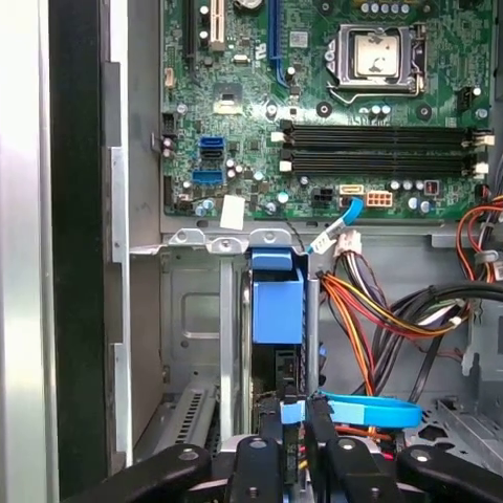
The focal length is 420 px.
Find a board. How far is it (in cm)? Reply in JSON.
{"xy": [459, 34], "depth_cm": 30.9}
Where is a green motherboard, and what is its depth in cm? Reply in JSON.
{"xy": [305, 105], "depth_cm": 31.0}
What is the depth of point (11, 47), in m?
0.321
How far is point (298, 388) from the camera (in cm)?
18.4
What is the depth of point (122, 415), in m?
0.166
